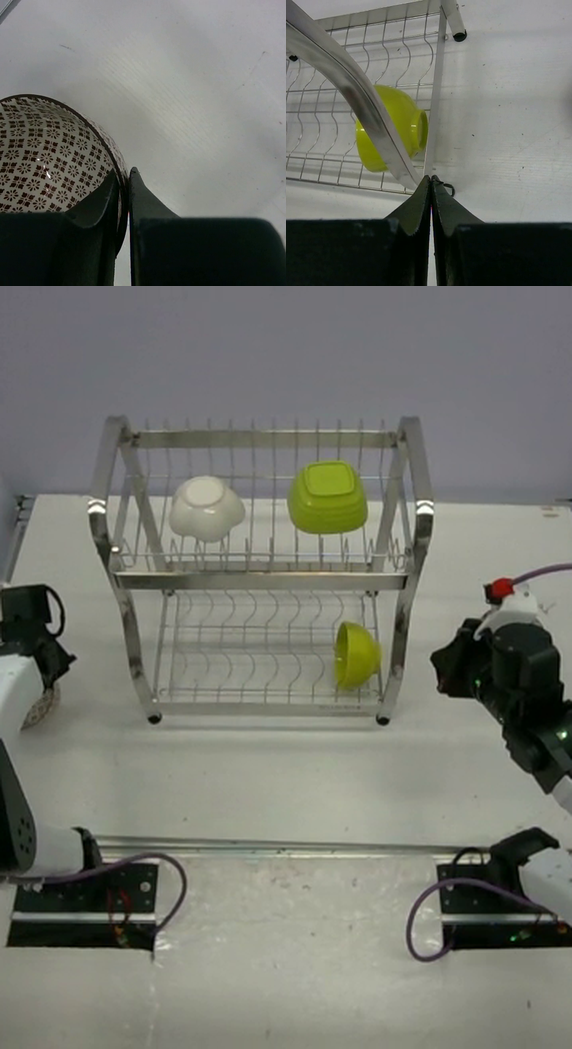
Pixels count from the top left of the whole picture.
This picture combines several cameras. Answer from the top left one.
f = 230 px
[request] Would you say the lattice-patterned bowl at x=31, y=155 lies more than 30 cm from where the camera is? Return a boolean.
[reply] false
[request] Would you say pixel x=226, y=129 lies more than 40 cm from where the camera is? Return a boolean.
[reply] false
[request] Would you say pixel x=229, y=99 lies more than 47 cm from where the camera is? Return a boolean.
[reply] false
